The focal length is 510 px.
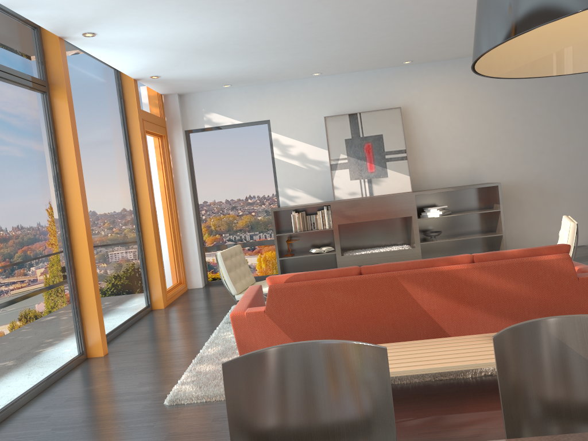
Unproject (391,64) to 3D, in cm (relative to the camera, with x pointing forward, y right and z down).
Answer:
(781, 149, -233)

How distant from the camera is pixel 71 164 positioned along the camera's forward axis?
496cm

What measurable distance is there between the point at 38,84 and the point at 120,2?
3.93 ft

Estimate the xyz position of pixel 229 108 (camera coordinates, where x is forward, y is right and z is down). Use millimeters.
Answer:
(8230, -1044, -1743)

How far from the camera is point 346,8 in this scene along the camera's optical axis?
505 centimetres

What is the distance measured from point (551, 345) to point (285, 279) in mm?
2169

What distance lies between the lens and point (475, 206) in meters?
7.97

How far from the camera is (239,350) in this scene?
357cm

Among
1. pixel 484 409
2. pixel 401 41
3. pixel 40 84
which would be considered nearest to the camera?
pixel 484 409

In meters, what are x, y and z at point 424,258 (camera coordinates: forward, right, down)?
(8.06, 2.06, 0.67)

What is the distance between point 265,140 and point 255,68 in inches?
58.1

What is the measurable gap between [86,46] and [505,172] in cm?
625

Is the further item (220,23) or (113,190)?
(113,190)

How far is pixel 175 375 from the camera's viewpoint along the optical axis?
425cm

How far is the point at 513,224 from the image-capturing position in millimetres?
8108

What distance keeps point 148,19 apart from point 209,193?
3956 mm

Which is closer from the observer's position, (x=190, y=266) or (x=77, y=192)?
(x=77, y=192)

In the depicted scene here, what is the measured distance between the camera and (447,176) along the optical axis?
320 inches

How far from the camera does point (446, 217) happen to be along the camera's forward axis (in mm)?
8008

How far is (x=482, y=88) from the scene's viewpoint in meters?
8.00

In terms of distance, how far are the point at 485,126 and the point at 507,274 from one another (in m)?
5.26

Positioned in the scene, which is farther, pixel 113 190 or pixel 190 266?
pixel 190 266

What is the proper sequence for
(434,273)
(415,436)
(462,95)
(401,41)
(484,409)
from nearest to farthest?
(415,436)
(484,409)
(434,273)
(401,41)
(462,95)
